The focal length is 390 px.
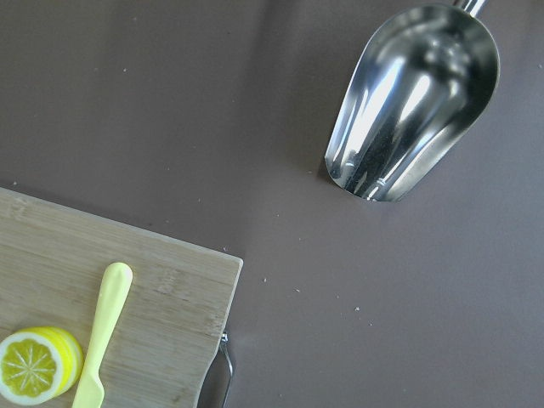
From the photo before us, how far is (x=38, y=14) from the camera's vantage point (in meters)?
0.327

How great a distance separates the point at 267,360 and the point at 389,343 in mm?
105

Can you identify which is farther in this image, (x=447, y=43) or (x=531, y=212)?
(x=531, y=212)

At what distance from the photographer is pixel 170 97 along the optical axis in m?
0.327

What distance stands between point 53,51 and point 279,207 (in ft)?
0.753

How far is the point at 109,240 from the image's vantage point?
1.043ft

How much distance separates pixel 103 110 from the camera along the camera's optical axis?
32.9cm

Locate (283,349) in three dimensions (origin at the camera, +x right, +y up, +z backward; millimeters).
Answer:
(9, -125, -335)

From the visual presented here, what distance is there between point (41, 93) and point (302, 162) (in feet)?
0.745

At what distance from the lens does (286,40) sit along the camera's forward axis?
0.322 m

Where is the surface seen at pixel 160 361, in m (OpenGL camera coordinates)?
(-0.092, -0.130, -0.321)

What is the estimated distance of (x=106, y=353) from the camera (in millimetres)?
321

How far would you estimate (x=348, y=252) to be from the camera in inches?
12.98

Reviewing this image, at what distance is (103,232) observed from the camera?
12.50 inches

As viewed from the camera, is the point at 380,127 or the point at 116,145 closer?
the point at 380,127

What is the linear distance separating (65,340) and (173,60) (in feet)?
0.796

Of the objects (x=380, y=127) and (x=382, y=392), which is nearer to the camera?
(x=380, y=127)

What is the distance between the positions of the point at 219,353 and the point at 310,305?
3.42 inches

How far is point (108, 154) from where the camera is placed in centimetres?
33.1

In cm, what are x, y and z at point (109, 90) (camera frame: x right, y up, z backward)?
(-13.7, 9.4, -32.8)

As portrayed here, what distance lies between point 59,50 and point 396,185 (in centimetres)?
29.8
